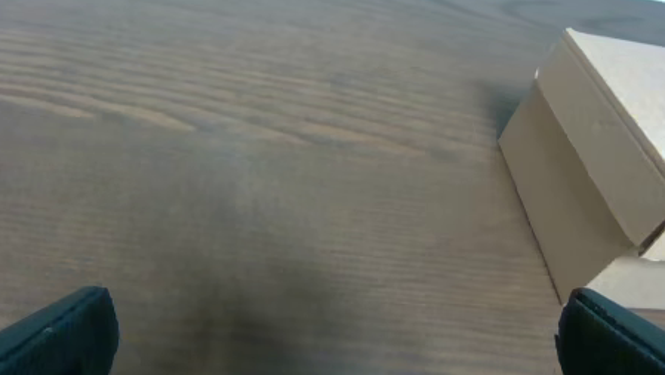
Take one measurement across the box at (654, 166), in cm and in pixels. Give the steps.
Real size ~ 15.7 cm
Edge pixels: (647, 308), (660, 47)
Apparent size = sqrt((660 - 647)**2 + (308 - 47)**2) = 261 px
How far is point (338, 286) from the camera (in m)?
0.253
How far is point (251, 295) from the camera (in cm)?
24.0
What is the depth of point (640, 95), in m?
0.248
